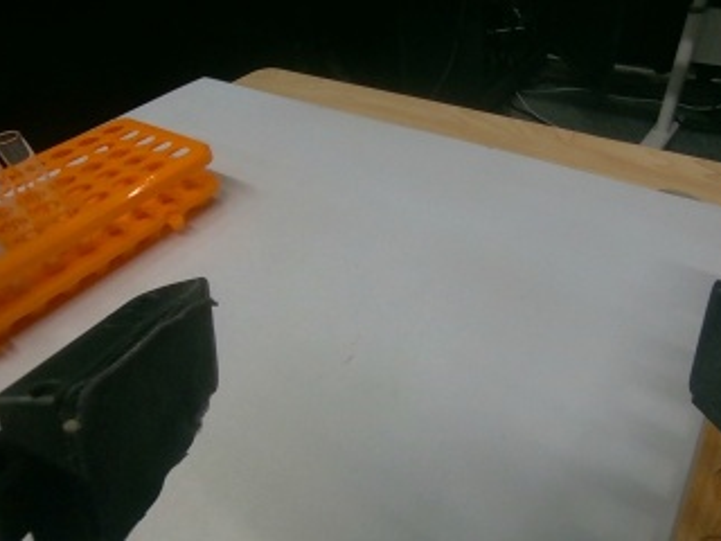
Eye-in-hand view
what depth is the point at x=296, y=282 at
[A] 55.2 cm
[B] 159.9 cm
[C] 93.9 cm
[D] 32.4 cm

[D] 32.4 cm

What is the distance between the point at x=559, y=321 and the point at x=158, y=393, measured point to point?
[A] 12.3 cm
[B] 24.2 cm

[B] 24.2 cm

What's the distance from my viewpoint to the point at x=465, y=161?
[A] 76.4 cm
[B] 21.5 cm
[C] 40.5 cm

[C] 40.5 cm

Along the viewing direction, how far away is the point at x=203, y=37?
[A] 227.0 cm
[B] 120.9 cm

[B] 120.9 cm

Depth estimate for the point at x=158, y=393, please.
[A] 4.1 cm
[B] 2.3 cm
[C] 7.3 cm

[C] 7.3 cm

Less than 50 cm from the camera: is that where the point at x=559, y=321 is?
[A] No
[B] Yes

[B] Yes

